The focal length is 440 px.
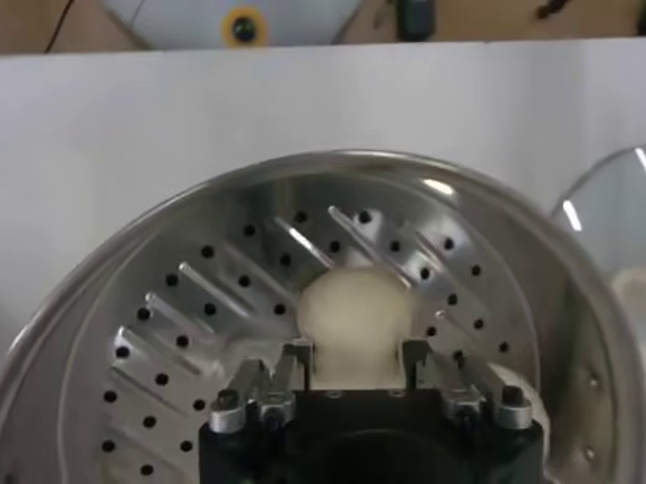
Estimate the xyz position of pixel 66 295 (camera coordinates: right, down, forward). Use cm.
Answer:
(-9.0, 1.9, 15.3)

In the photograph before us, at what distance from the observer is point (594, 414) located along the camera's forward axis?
228 millimetres

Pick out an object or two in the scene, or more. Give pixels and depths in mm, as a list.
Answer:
- cream-white baozi (358, 317): 237 mm
- perforated steel floor (175, 357): 232 mm

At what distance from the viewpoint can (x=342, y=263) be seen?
0.794 feet

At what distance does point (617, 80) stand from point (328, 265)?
384 mm

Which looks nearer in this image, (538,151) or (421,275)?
(421,275)

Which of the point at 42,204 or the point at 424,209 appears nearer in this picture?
the point at 424,209

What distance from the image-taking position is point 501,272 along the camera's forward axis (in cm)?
25.9

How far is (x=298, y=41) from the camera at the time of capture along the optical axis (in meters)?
0.835

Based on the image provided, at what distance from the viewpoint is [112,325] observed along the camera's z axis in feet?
0.725

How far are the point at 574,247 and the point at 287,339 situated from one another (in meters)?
0.151

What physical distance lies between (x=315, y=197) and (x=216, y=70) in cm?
18.8

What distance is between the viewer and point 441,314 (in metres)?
0.259

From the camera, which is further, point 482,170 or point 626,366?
point 482,170

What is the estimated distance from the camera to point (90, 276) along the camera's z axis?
0.152 meters

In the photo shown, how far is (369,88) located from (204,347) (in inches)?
10.33

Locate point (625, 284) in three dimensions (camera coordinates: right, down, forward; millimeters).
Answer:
(305, 43, 424)

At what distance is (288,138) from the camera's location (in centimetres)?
37.3
